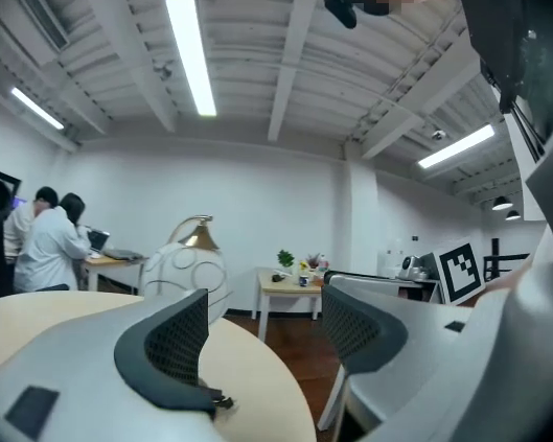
Operator: From the point at (413, 195), how far is the lamp at (182, 263)? No need to be exact. Reply in plain English.
Robot: Roughly 4.4m.
Operator: depth of the point at (237, 280)
No need to be exact. Reply in plain English.
Robot: It's about 2.2m away.
